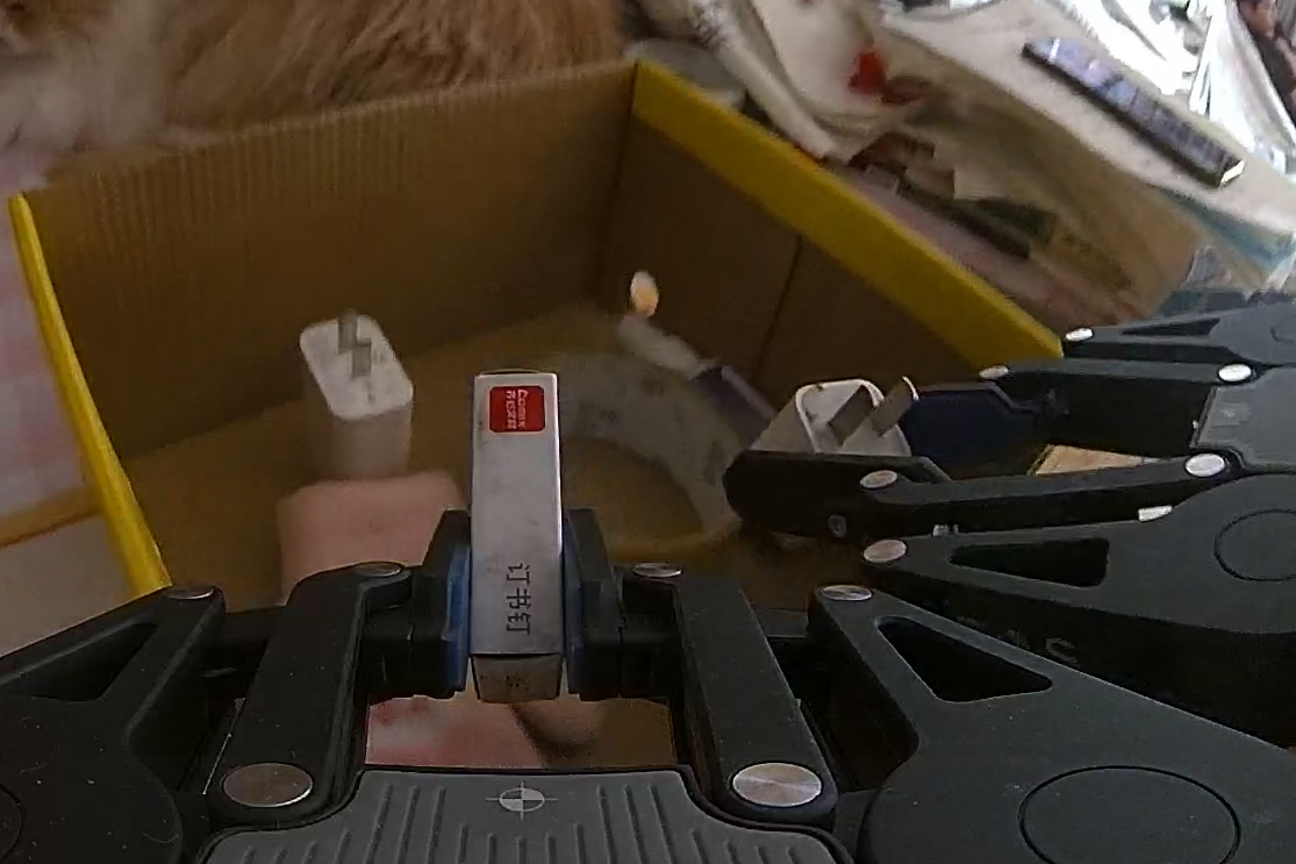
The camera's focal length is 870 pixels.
Give the depth of the staple box relative to the camera.
A) 5.2 inches
B) 2.7 inches
C) 10.0 inches
D) 1.4 inches
A
open gripper how much for the staple box?
A) 1.9 inches
B) 0.5 inches
C) 3.7 inches
D) 1.0 inches
B
